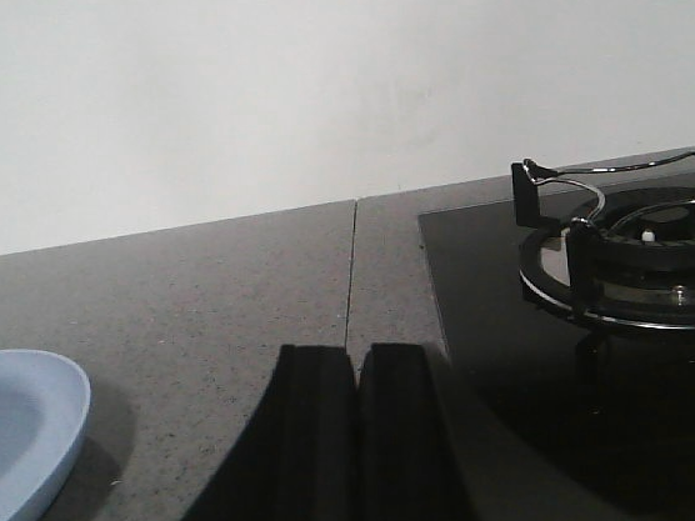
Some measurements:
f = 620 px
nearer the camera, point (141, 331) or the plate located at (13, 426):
the plate located at (13, 426)
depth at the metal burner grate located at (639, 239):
364 mm
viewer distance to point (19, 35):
626 mm
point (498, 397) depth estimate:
303 mm
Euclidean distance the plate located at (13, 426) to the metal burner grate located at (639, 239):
370 mm
